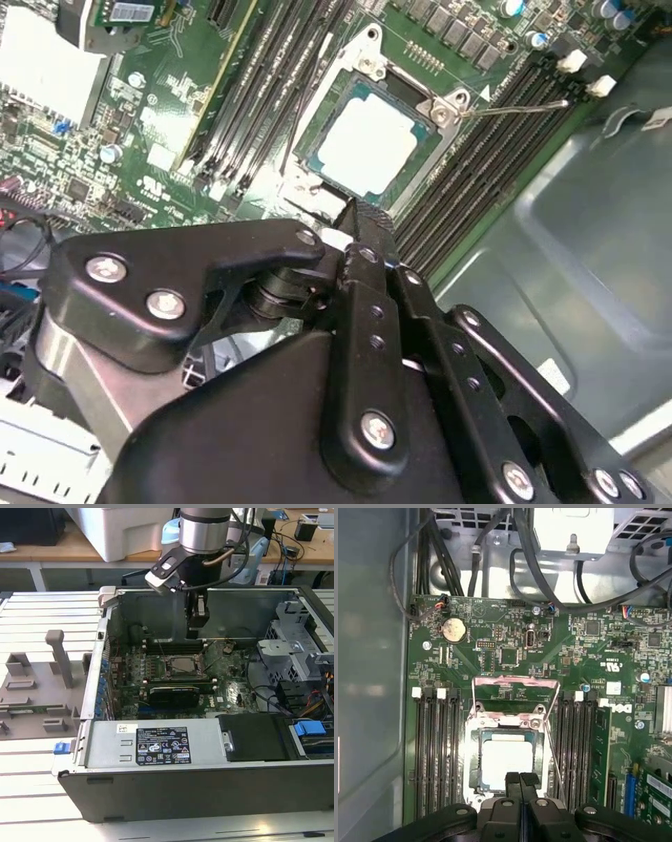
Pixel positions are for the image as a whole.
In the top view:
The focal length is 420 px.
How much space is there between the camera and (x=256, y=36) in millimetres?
205

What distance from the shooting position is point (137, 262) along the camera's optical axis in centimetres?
7.7

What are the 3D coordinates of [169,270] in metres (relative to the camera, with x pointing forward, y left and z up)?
(0.079, 0.031, -0.004)

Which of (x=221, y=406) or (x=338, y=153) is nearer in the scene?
(x=221, y=406)

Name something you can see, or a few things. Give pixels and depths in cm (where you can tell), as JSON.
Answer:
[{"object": "cpu", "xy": [369, 145], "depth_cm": 22.6}, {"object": "thin wire lever", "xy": [516, 109]}]

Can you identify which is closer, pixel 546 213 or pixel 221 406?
pixel 221 406

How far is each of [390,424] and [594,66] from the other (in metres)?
0.212

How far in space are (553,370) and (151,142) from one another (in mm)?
233

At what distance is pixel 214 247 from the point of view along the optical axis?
9.3cm

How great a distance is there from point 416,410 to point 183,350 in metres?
0.046

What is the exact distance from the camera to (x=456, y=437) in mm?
77

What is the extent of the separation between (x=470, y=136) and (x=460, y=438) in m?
0.189

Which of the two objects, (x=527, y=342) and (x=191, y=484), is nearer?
(x=191, y=484)

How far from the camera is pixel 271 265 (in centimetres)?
10.5

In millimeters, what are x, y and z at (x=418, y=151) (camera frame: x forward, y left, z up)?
(232, -47, 54)

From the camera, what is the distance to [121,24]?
163 millimetres

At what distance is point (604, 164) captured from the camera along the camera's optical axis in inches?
8.04

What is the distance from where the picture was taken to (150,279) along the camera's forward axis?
0.074 meters
